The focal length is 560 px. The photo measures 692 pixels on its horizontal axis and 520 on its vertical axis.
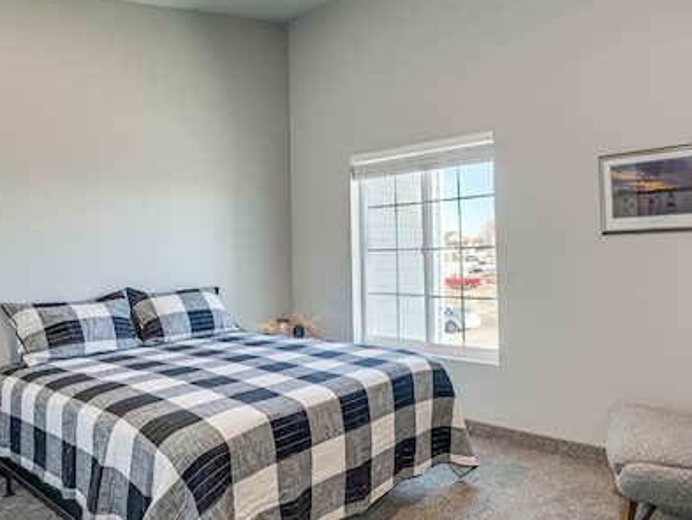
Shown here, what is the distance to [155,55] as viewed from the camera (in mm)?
3980

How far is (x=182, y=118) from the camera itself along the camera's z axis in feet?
13.5

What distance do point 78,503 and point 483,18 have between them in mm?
3266

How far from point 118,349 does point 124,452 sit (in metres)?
1.49

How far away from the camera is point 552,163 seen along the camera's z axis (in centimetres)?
310

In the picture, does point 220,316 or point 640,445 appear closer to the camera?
point 640,445

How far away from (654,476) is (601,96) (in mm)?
1894

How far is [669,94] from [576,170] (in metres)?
0.59

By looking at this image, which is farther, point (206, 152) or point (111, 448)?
point (206, 152)

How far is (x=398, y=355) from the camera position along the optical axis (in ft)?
9.62

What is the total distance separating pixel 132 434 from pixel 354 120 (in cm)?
281

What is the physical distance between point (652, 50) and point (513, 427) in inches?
87.8

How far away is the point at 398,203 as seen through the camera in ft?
13.4

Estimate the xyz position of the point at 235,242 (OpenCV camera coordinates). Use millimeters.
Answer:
(-832, -140, 4401)

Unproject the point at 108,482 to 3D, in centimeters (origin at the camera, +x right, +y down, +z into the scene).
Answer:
(-85, 80, 217)

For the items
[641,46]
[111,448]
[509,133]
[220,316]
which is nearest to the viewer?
[111,448]

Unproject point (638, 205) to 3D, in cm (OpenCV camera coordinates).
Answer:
(150, -28, 276)

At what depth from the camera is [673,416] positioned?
96.5 inches

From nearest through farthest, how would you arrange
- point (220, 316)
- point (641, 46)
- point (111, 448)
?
1. point (111, 448)
2. point (641, 46)
3. point (220, 316)

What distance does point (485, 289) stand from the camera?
357 centimetres

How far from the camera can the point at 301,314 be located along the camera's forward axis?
4.66 meters

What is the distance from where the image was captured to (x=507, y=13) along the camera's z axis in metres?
3.26

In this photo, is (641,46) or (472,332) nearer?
(641,46)
